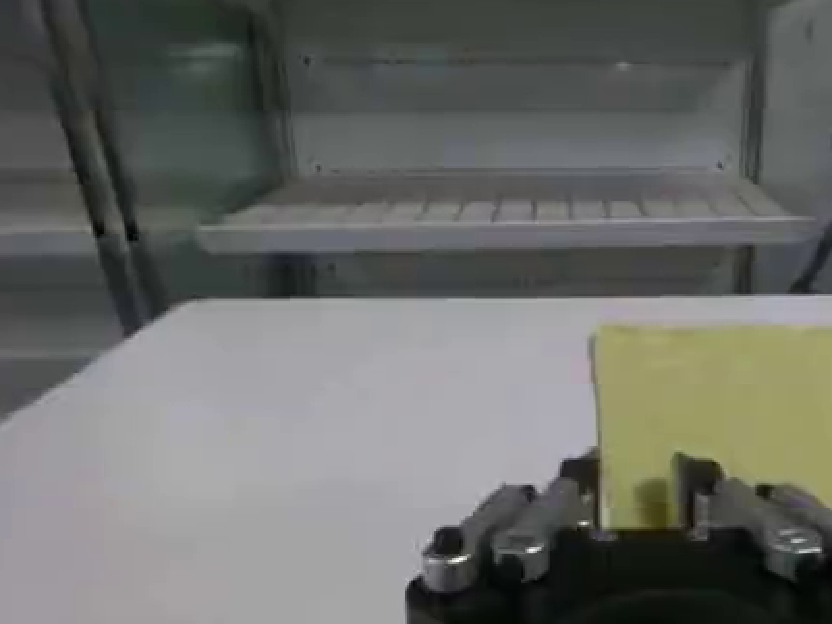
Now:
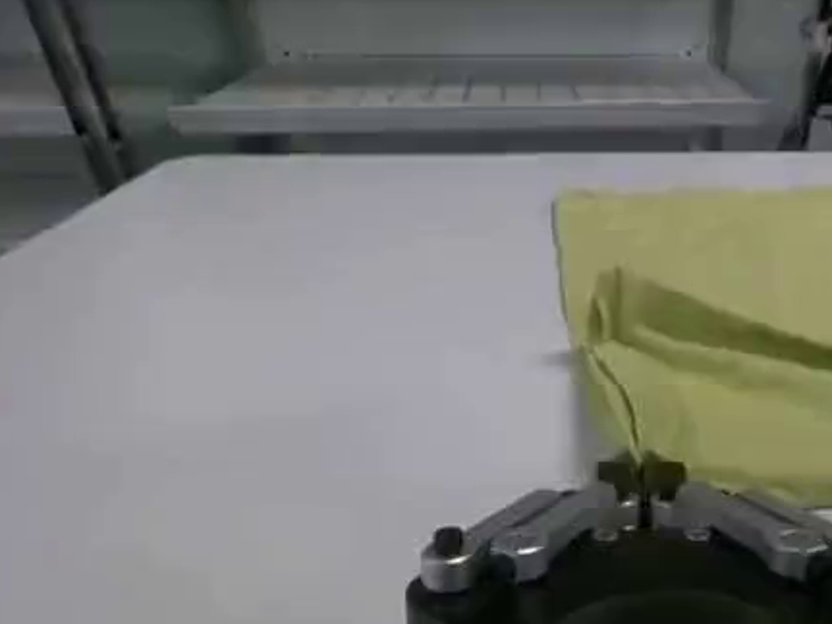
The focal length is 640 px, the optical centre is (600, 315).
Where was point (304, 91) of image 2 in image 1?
[332, 207]
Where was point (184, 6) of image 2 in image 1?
[221, 126]
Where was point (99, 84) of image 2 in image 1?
[127, 204]
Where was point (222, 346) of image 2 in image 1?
[203, 589]
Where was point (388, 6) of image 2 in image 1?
[422, 122]
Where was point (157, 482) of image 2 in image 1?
out of view
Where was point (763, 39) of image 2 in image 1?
[800, 156]
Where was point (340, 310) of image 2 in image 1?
[355, 527]
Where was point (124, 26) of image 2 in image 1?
[159, 148]
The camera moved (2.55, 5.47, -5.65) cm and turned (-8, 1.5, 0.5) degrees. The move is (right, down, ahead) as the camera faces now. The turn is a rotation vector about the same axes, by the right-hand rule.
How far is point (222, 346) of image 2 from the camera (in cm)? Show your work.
Match in image 1: (203, 589)
Lens distortion: small
Corrected for the turn = (203, 589) rotated by (8, -1.5, -0.5) degrees = (201, 495)
Parallax in y = 495 − 346 = 149 px
Pixels from centre = 495 − 315 = 180 px
Depth = (focal length × move down − pixels from centre × move ahead) / parallax = (640 × 5.47 − 180 × (-5.65)) / 149 = (3500.8 − (-1017)) / 149 = 4517.8 / 149 = 30.3 cm
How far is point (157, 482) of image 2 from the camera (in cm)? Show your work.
Match in image 1: out of view, so can't triangulate
Depth by eye ≈ 22.5 cm
